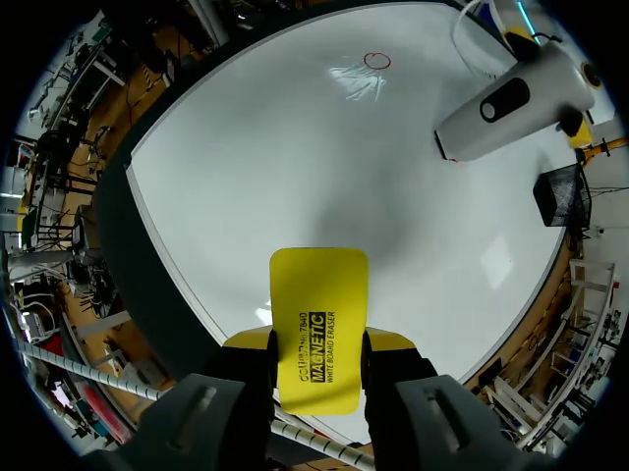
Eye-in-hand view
The z-distance from the camera to the eraser at pixel (319, 290) is 95 millimetres.
The actual distance between the eraser at pixel (319, 290) and the surface at (389, 192) is close to 139 millimetres.
From the viewpoint of this photo, the surface at (363, 271) is 95 millimetres away.
The estimated depth of the surface at (341, 208) from the camera is 194 millimetres.
In this image, the depth of the surface at (389, 192) is roughly 192 millimetres.
Looking through the camera, the surface at (290, 119) is about 196 millimetres away.
